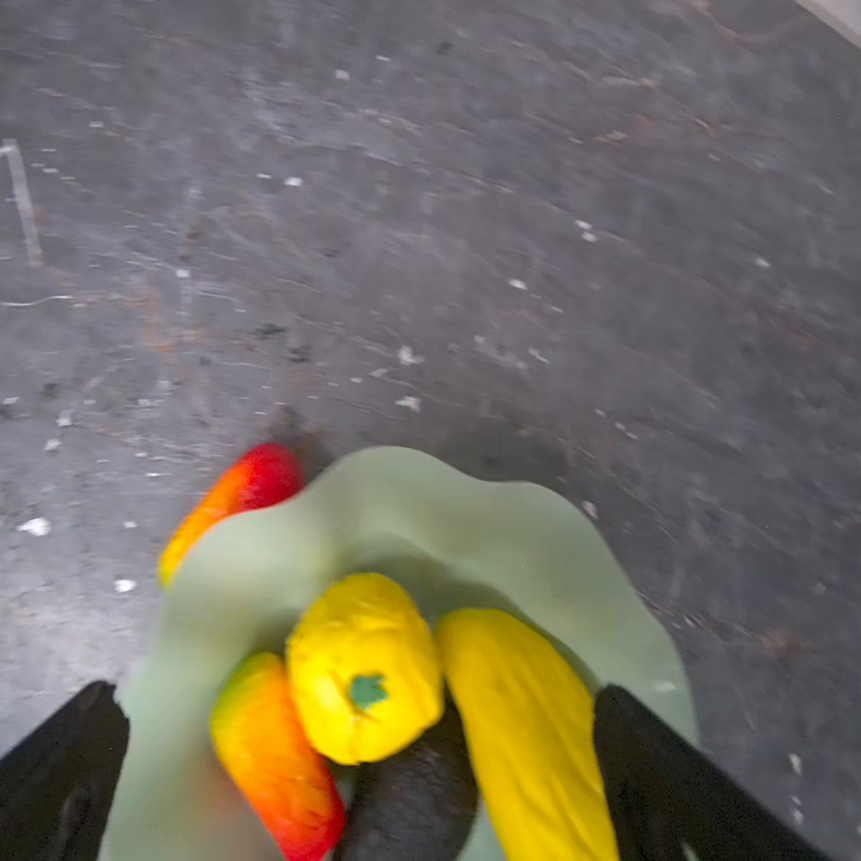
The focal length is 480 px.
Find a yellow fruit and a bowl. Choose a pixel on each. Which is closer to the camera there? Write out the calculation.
Yellow fruit: at (361, 647), depth ~ 18.6 cm
Bowl: at (476, 542), depth ~ 21.6 cm
Comparison: 18.6 < 21.6
Answer: yellow fruit
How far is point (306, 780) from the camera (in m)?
0.193
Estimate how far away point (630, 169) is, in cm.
28.7
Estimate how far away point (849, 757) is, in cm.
25.4
